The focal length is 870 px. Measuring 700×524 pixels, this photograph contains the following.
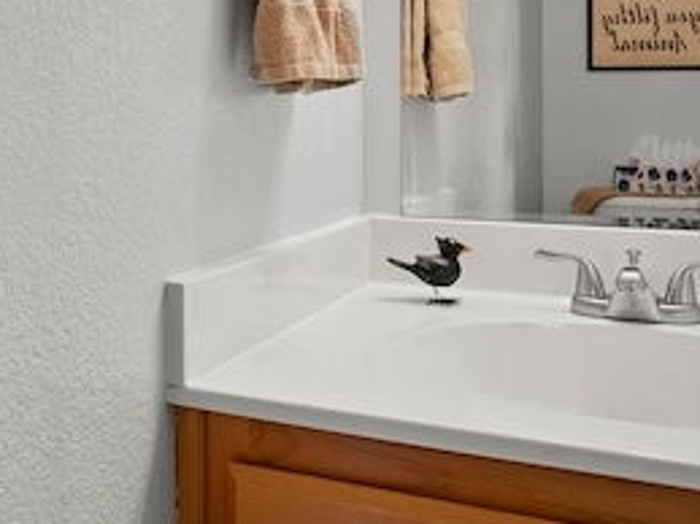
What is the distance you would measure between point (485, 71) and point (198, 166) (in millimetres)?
615

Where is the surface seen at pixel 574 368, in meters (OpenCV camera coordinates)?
(0.31, 0.14, 1.21)

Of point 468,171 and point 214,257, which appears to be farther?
point 468,171

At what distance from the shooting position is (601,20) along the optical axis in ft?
4.35

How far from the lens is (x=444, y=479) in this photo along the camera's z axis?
876mm

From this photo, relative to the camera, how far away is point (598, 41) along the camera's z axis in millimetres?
1343

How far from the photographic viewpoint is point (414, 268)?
133 cm

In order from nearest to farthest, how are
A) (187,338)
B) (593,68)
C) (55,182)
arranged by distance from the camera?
(55,182), (187,338), (593,68)

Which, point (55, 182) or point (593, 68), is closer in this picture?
point (55, 182)

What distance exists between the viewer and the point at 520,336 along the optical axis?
1223 mm

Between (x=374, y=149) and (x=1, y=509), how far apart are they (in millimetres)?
894

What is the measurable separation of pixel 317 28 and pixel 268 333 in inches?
15.4

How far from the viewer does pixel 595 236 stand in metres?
1.33

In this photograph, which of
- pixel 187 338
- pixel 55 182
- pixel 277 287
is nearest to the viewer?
pixel 55 182

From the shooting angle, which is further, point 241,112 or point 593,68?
point 593,68

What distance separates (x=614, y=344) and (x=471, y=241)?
0.31 metres

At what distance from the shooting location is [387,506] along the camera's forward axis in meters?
0.88

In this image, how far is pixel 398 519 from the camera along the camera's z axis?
0.87m

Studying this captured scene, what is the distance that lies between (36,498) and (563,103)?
972 mm

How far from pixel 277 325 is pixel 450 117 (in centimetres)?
51

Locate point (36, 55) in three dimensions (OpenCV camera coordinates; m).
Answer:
(-0.27, -0.18, 0.74)

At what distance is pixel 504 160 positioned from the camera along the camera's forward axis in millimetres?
1434

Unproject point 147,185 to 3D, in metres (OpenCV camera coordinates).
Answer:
(-0.21, -0.08, 0.91)
